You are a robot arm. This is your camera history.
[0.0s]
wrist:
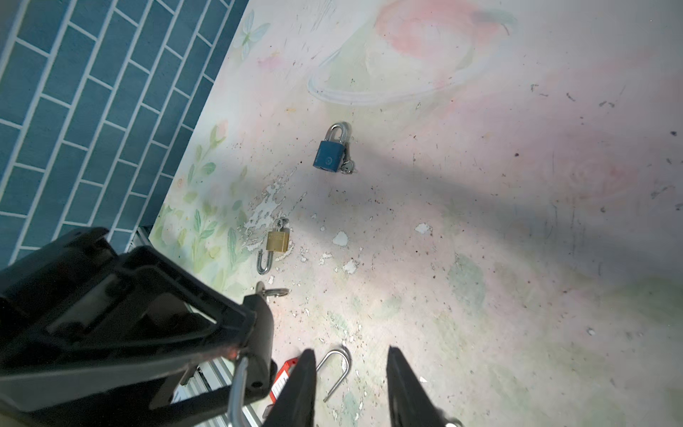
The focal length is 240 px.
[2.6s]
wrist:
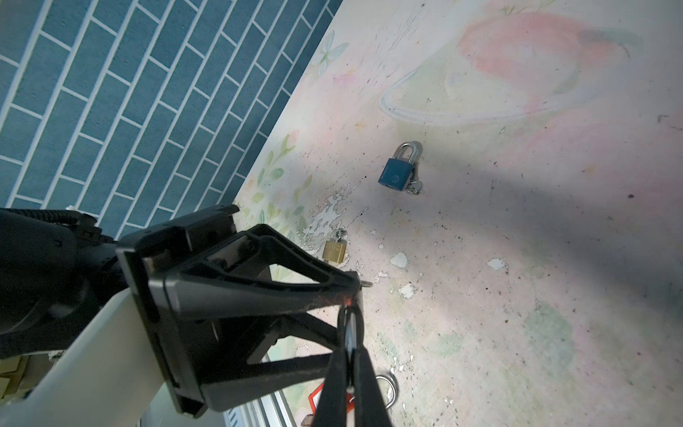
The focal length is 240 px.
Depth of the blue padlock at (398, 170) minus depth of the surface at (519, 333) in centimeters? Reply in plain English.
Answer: The blue padlock at (398, 170) is more remote from the camera than the surface at (519, 333) by 10.9 centimeters.
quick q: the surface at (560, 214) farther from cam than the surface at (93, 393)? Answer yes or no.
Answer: Yes
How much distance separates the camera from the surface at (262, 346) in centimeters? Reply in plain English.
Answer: The estimated depth of the surface at (262, 346) from the camera is 14.0 centimeters.
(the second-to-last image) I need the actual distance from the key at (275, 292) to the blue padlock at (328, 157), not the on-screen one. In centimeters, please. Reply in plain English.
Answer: Measured point to point, the key at (275, 292) and the blue padlock at (328, 157) are 19.1 centimeters apart.
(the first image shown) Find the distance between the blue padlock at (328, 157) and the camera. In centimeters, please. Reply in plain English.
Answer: The blue padlock at (328, 157) is at a depth of 32.1 centimeters.
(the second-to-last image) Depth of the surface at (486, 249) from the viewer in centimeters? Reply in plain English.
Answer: The distance from the camera to the surface at (486, 249) is 22.2 centimeters.
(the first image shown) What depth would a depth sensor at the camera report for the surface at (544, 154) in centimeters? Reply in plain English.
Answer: The camera sees the surface at (544, 154) at a depth of 21.3 centimeters.
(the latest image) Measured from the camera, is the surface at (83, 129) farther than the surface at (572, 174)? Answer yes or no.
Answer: Yes
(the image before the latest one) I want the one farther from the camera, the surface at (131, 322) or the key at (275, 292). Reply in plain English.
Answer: Seen from the camera, of the surface at (131, 322) and the key at (275, 292) the further one is the key at (275, 292).
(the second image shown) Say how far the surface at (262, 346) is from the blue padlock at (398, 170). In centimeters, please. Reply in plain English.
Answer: The straight-line distance between the surface at (262, 346) and the blue padlock at (398, 170) is 24.8 centimeters.
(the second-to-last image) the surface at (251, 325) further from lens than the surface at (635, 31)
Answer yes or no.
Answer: No
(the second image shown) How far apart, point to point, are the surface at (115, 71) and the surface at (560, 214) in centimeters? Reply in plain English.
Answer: The vector from the surface at (115, 71) to the surface at (560, 214) has a length of 72.1 centimeters.
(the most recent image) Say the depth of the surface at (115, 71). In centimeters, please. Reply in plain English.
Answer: The estimated depth of the surface at (115, 71) from the camera is 45.6 centimeters.
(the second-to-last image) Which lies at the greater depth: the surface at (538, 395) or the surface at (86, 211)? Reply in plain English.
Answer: Looking at the surface at (538, 395) and the surface at (86, 211), the one further back is the surface at (86, 211).
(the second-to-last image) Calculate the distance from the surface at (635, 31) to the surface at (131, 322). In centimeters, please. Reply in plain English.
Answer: In the real scene, the surface at (635, 31) and the surface at (131, 322) are separated by 39.7 centimeters, point to point.
